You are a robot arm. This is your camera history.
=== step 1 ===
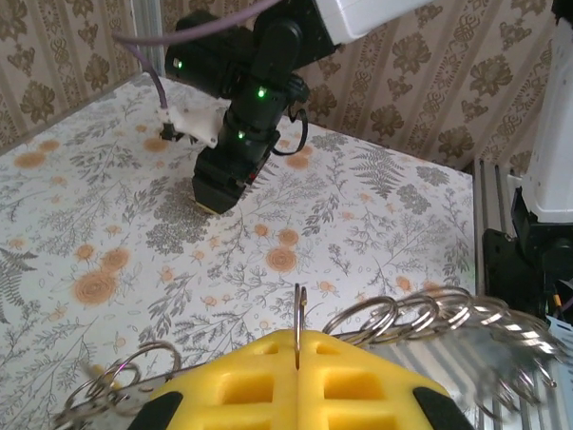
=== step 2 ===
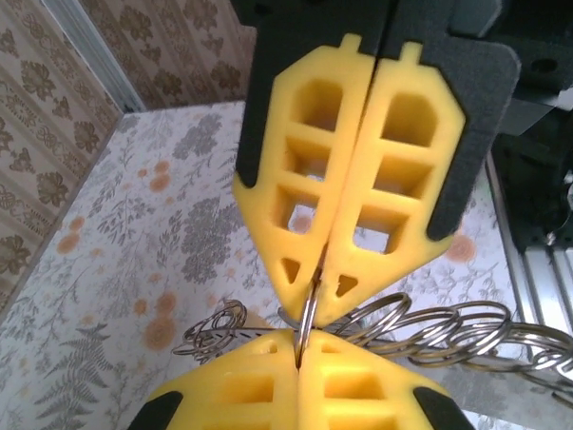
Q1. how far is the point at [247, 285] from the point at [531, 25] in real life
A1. 45.1 centimetres

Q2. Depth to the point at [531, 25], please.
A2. 9.0 centimetres

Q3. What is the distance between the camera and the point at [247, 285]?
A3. 50.2 centimetres

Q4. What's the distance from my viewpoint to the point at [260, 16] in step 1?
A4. 32.0 centimetres

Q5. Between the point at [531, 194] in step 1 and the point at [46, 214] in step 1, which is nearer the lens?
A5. the point at [531, 194] in step 1

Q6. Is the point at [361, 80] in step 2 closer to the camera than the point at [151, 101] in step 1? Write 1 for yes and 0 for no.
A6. 1

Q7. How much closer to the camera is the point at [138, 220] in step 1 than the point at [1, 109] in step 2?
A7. 10.6 centimetres

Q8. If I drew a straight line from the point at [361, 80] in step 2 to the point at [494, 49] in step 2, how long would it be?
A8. 2.5 centimetres

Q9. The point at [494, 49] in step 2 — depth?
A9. 6.9 centimetres

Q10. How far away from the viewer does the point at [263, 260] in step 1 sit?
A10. 47.8 centimetres

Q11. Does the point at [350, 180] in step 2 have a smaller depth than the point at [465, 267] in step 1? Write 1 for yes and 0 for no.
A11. 1

